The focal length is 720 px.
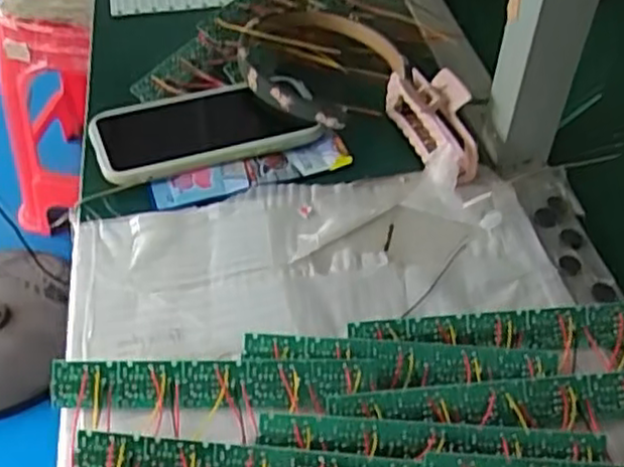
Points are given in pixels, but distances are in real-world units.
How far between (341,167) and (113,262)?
6.87 inches

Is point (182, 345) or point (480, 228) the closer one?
point (182, 345)

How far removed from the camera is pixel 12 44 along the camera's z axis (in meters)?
1.177

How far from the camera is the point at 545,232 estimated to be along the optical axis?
48.7 cm

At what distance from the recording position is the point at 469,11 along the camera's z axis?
0.780m

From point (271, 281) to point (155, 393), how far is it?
104 millimetres

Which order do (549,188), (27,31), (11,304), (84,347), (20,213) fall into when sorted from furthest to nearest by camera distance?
(20,213), (11,304), (27,31), (549,188), (84,347)

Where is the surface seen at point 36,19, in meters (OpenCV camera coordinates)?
(-0.424, -0.331, 1.130)

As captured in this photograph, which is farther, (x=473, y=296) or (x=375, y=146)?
(x=375, y=146)

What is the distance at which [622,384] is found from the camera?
1.238 ft

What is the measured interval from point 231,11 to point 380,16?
0.458 ft

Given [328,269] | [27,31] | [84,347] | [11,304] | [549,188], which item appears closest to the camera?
[84,347]

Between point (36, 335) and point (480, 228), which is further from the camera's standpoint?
point (36, 335)

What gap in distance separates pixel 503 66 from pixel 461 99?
3.7cm

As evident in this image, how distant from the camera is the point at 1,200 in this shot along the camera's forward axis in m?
1.360

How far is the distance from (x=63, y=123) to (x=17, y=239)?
0.927 feet

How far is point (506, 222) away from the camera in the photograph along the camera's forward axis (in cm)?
48.3

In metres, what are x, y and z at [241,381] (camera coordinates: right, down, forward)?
(-0.038, 0.080, 0.390)

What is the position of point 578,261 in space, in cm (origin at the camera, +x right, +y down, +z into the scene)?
(17.5, 1.8, 46.5)

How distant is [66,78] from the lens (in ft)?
3.965

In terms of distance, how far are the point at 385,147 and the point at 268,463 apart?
27.3cm

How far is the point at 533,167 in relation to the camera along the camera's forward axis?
0.528 m

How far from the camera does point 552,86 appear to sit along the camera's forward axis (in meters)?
0.493
